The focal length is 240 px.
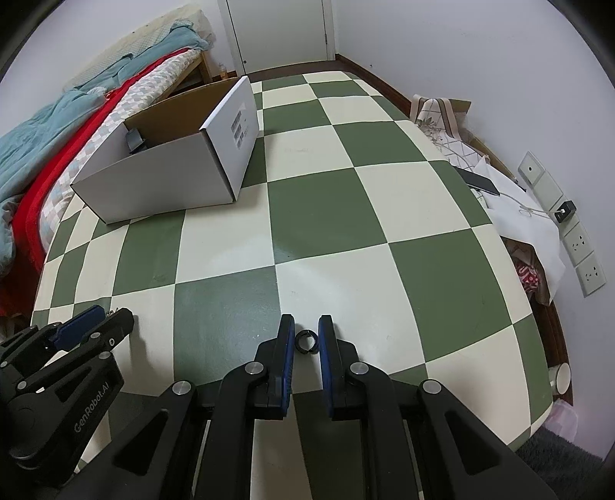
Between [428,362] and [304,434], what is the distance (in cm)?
7.7

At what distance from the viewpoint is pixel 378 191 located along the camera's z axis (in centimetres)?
17.0

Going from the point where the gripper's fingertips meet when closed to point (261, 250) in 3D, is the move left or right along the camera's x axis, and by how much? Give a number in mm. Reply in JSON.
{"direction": "left", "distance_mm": 31}

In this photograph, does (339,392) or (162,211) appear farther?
(162,211)

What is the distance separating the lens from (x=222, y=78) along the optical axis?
1.477 metres

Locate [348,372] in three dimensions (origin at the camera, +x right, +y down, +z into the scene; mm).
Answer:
(14, 37, 71)

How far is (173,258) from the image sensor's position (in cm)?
16.0

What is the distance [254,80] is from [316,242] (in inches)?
77.40

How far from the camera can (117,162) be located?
0.127 metres

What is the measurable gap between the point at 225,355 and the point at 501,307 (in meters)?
0.179

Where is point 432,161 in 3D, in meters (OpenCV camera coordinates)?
(0.118, -0.093, 0.185)

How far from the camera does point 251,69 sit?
157.6cm

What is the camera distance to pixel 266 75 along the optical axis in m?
1.494

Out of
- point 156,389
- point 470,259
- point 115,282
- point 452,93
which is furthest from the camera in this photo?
point 452,93

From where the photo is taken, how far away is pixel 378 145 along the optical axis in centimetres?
20.0

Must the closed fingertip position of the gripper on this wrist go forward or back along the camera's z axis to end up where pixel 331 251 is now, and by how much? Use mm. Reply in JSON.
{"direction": "forward", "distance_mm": 20}

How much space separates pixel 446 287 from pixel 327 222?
0.296 ft

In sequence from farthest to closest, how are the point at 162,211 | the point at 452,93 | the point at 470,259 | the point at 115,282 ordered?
the point at 452,93, the point at 162,211, the point at 115,282, the point at 470,259

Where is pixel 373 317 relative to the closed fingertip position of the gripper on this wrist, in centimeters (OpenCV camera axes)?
(3.7, -0.5, -0.3)

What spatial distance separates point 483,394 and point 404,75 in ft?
4.475

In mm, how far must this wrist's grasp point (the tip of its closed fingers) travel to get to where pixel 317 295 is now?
19

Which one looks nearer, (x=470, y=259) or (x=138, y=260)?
(x=470, y=259)

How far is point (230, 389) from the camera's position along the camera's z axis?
6.2 cm

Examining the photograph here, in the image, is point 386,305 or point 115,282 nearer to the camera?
point 386,305

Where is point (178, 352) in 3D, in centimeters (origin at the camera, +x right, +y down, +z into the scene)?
(-8.0, 5.7, 12.6)

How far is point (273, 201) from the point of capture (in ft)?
0.573

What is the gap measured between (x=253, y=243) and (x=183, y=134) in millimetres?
189
